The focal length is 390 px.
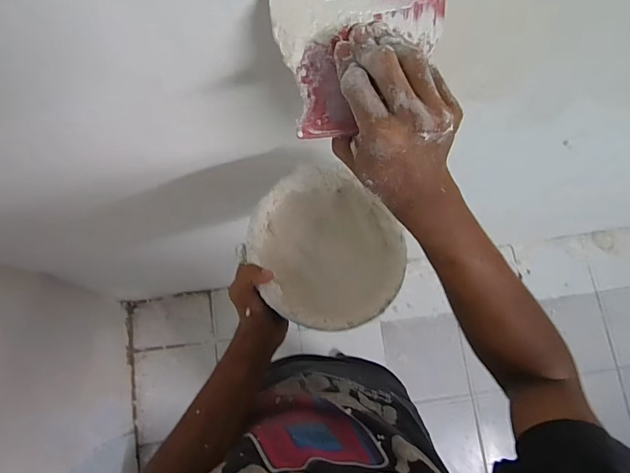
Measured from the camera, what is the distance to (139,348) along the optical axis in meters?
1.312

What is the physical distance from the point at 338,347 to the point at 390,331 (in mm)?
199

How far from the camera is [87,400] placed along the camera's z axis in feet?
3.285

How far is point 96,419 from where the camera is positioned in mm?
1029

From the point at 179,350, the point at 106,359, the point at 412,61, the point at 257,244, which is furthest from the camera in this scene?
the point at 179,350

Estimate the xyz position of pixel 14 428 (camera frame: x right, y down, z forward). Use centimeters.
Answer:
(-64.0, 41.1, 83.9)

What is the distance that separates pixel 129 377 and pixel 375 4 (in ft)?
4.239

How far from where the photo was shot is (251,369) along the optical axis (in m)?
0.437

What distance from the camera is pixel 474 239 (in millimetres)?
331

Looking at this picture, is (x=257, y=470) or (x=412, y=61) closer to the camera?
(x=412, y=61)

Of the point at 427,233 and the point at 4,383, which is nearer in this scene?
the point at 427,233

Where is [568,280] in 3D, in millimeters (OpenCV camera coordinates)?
(937, 165, 1425)

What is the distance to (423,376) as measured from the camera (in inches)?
52.83

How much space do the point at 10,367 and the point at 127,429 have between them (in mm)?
448

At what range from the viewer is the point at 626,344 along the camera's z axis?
1.499m

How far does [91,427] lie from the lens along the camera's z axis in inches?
39.65

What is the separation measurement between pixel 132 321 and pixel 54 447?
0.457 metres

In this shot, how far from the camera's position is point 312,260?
20.10 inches

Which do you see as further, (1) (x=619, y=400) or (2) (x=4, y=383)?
(1) (x=619, y=400)

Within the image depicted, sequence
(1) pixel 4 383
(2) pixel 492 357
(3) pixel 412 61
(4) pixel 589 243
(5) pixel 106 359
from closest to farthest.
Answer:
(3) pixel 412 61 → (2) pixel 492 357 → (1) pixel 4 383 → (5) pixel 106 359 → (4) pixel 589 243

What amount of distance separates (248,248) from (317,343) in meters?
0.996

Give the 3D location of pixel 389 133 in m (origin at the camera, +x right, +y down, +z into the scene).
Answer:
(0.049, -0.065, 0.252)

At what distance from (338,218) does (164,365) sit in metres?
1.047
